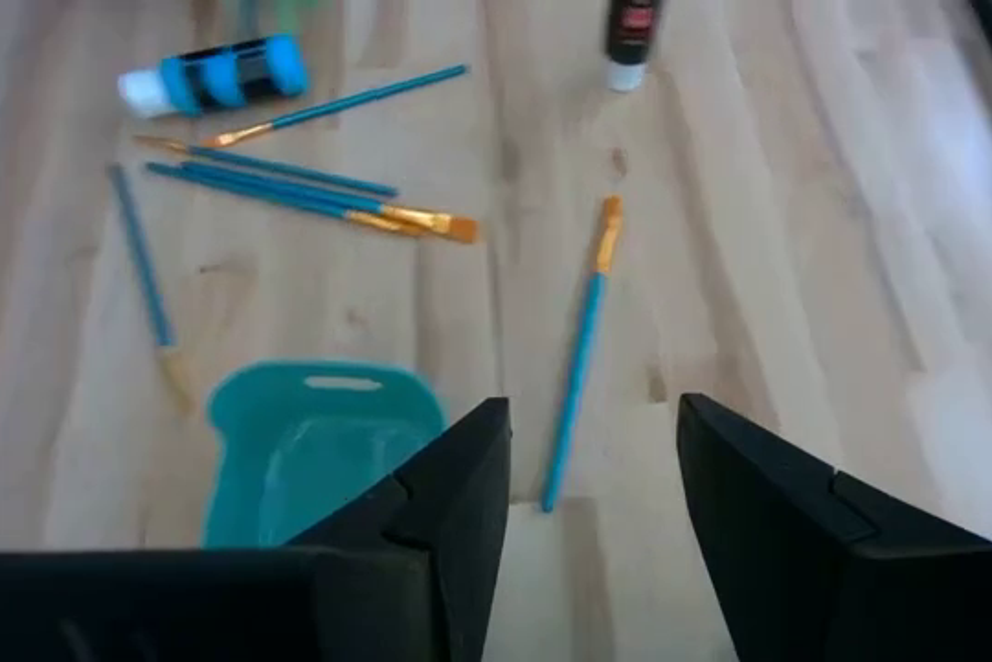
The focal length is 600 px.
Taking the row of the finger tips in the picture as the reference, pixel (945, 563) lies below it.
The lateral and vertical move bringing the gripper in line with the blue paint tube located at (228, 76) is 20.1 cm left and 7.0 cm up.
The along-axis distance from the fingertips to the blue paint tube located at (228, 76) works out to 28.3 cm.
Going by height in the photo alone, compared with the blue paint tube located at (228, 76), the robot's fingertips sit lower.
